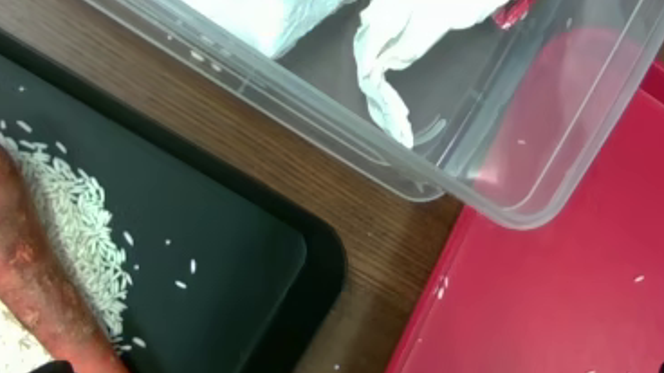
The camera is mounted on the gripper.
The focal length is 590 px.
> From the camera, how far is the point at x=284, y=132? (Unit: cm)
About 29.2 cm.
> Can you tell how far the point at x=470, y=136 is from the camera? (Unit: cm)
About 30.8 cm.
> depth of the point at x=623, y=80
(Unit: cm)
About 21.8 cm.
